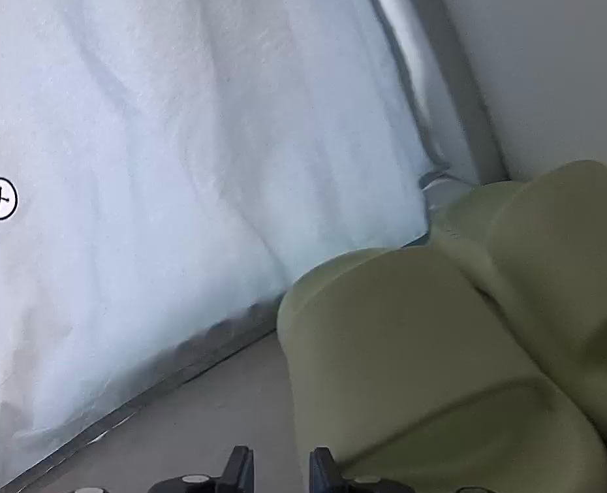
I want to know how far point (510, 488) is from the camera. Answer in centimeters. Around 13.2cm
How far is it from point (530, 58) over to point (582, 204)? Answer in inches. Around 4.9in
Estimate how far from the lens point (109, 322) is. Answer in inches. Around 12.8in
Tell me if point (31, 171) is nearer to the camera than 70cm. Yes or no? Yes
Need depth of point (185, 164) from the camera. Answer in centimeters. Around 31.2cm
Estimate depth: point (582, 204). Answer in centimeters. Around 19.4cm
